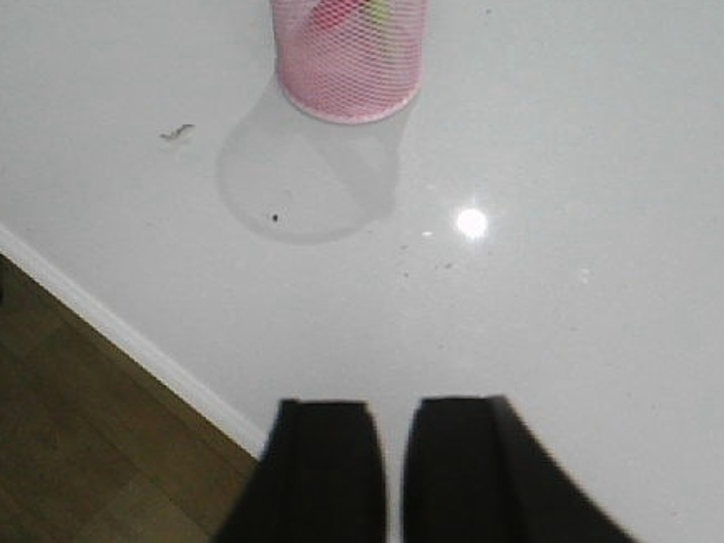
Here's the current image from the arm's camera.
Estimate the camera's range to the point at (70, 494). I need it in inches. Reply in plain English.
From the viewpoint of this photo, the point at (70, 494) is 44.9 inches away.
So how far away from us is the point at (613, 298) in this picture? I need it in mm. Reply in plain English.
In this image, the depth of the point at (613, 298) is roughly 389 millimetres.
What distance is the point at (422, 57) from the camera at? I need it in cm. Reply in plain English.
The point at (422, 57) has a depth from the camera of 46.1 centimetres.
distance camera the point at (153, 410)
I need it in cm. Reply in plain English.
Measured from the camera, the point at (153, 410) is 119.6 centimetres away.
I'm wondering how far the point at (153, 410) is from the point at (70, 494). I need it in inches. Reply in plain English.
The actual distance between the point at (70, 494) and the point at (153, 410) is close to 5.9 inches.
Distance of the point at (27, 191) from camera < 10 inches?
no
